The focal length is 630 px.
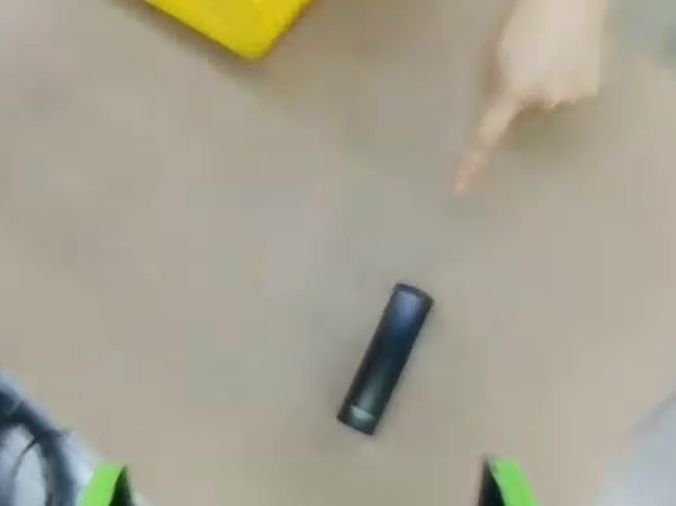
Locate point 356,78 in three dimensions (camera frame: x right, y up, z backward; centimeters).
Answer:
(1.7, 15.4, -54.3)

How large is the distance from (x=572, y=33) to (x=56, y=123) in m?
0.461

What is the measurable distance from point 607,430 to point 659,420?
1.046 metres

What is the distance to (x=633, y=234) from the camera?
50.0 cm

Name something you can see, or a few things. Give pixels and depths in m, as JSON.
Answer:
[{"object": "stapler", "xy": [383, 354], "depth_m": 0.445}]

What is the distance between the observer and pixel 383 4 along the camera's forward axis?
0.558 m

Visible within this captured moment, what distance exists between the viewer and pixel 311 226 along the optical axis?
51.8 cm

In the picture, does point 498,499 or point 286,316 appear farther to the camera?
point 286,316

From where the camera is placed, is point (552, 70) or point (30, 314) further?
point (30, 314)

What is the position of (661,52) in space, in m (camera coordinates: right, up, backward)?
(0.891, 0.552, -1.517)

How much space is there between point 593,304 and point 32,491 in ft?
2.047

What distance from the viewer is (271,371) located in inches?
19.56

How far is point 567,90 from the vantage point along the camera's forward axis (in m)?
0.400

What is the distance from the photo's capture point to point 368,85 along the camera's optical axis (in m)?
0.541

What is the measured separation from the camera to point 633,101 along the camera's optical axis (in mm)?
523

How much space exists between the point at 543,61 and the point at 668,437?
1.264 m

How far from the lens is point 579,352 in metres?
0.484

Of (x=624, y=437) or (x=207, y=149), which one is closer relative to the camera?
(x=624, y=437)
